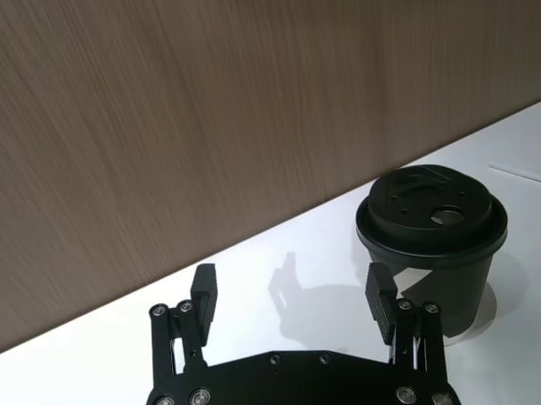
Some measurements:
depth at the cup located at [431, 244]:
20.4 cm.
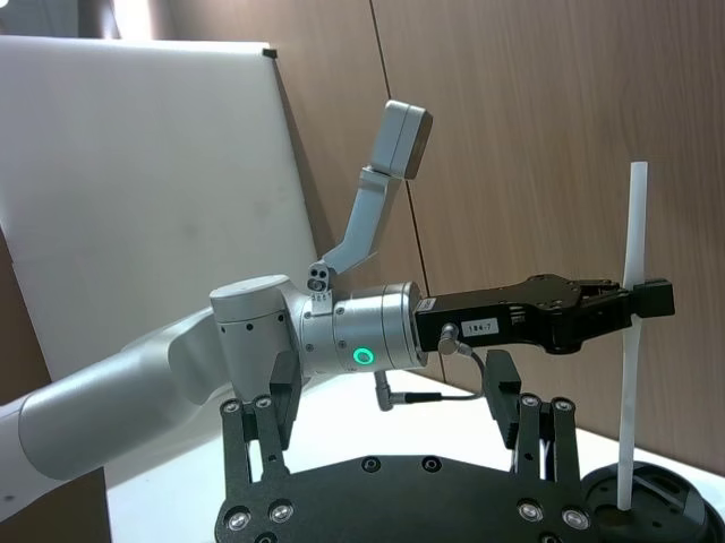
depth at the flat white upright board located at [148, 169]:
78.1 cm.
